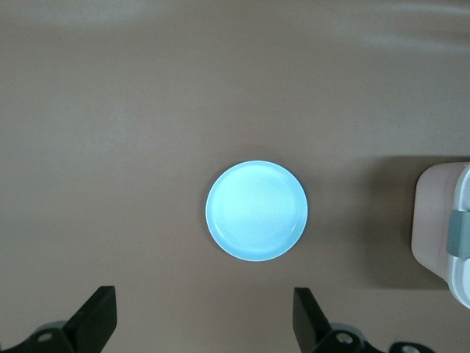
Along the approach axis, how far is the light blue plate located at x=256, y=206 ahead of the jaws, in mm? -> 402
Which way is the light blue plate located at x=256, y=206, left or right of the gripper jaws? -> right
